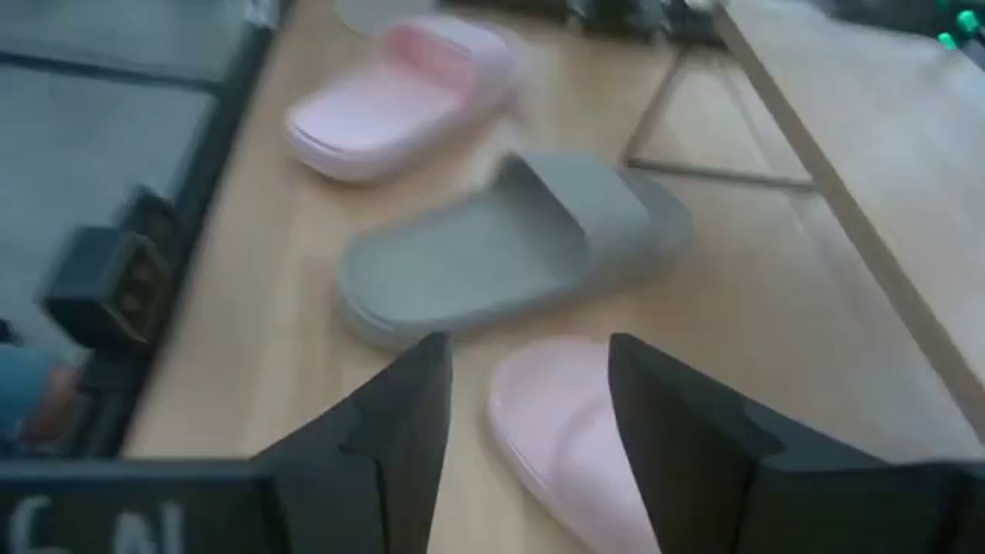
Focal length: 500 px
Sliding the grey-green slide @ (573, 225) over to the pink slide @ (442, 74) would move it in the image in this vertical direction: up.
From the camera's view, the hand is located, with respect to the pink slide @ (442, 74), on the right.
As viewed by the camera, the gripper fingers sit, relative to the grey-green slide @ (573, 225), on the left.
